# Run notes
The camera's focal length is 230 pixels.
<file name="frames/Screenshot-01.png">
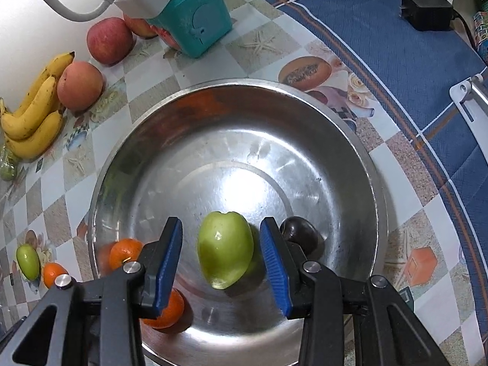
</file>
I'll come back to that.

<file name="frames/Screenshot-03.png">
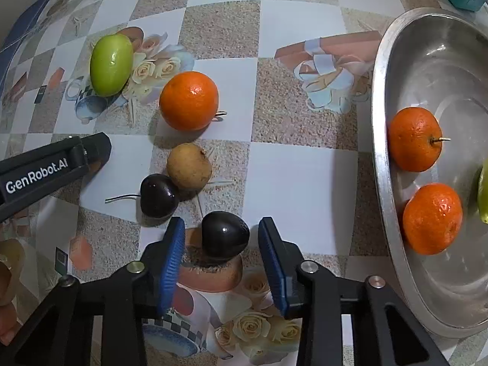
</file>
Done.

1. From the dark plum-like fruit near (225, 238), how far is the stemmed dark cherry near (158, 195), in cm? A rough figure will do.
5 centimetres
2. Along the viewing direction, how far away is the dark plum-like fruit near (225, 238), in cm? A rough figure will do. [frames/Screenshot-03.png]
11 centimetres
